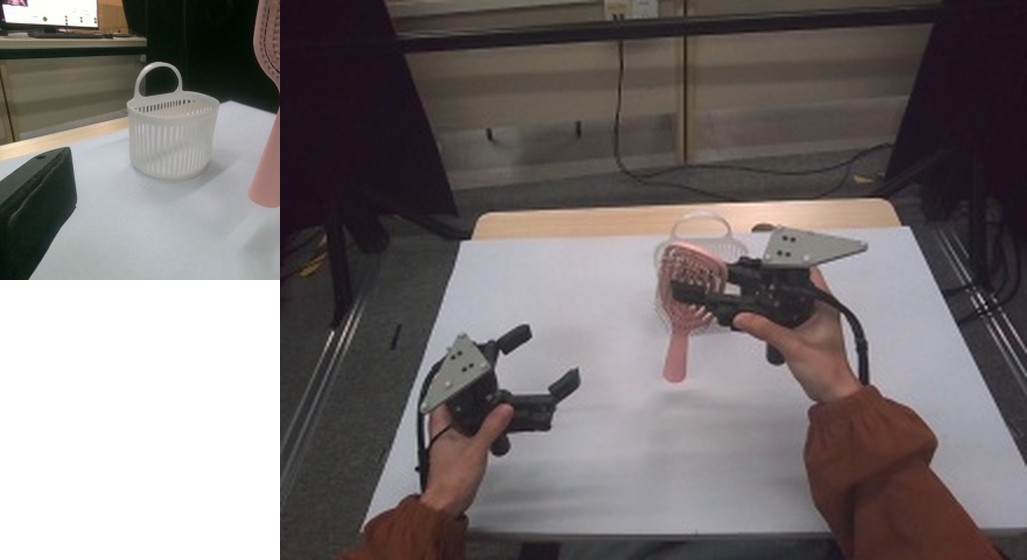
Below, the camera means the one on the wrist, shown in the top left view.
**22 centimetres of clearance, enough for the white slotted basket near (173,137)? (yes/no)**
Yes.

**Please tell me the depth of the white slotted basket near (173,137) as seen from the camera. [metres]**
0.309

